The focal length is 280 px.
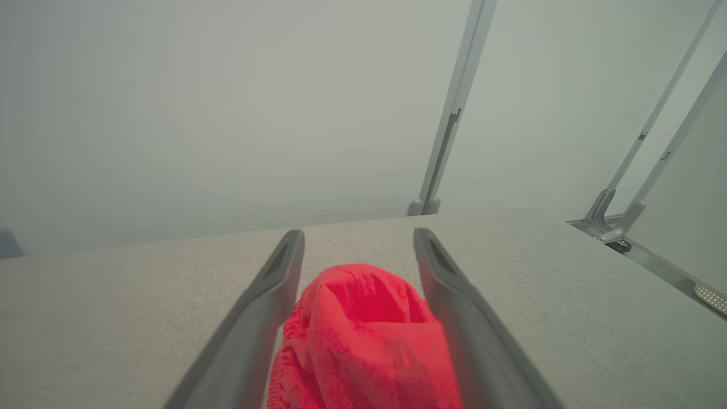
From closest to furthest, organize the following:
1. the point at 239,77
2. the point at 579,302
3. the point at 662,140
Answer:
the point at 579,302, the point at 239,77, the point at 662,140

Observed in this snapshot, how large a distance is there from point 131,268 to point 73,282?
4.9 cm

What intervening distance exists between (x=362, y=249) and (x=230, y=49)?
40.5 cm

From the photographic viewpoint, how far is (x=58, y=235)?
523 mm

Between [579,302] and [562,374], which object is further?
[579,302]

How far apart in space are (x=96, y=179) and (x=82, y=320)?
39.2 cm

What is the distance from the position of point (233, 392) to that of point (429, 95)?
0.70 m

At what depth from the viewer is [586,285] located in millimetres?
366

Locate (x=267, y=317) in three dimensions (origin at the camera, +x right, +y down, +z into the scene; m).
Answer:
(-0.023, 0.030, 0.071)

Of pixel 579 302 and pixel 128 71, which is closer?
pixel 579 302

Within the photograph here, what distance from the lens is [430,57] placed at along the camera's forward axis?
2.039 feet

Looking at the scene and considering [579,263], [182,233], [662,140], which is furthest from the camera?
[662,140]

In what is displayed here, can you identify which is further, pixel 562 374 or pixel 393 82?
pixel 393 82

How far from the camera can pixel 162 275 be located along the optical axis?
286 millimetres

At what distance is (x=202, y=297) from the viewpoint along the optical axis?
0.875 ft

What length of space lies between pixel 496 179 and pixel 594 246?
1.455 ft

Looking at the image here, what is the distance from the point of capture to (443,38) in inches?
24.05

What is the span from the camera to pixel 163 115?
19.13 inches

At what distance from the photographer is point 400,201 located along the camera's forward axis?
804mm

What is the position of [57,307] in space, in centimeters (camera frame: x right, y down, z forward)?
(-26.7, 9.8, 23.4)

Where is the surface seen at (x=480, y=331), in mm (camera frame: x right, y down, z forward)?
(27, 30, 63)

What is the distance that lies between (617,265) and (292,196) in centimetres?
63.0

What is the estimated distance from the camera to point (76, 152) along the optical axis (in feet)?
1.53
